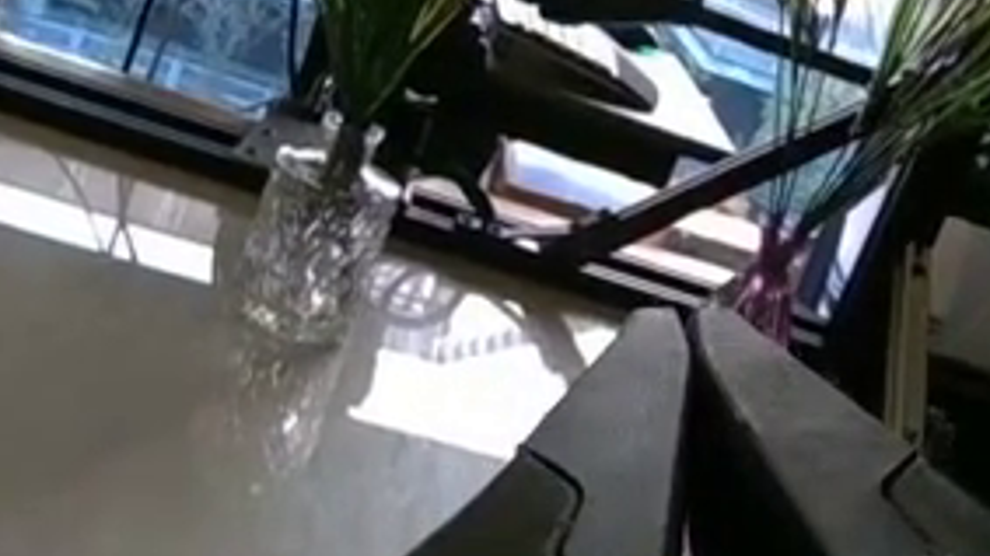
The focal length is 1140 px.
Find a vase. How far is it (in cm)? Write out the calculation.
Location: (330, 197)
Edge pixels: (283, 336), (353, 127)
Size in pixels = √((353 − 283)² + (336 − 127)²) = 220 px
Real size ≈ 11.2 cm
Depth = focal length × real size / size in pixels = 1140 × 11.2 / 220 = 58.0 cm
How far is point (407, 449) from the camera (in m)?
0.51
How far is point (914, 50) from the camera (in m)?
0.70
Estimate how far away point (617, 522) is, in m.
0.06
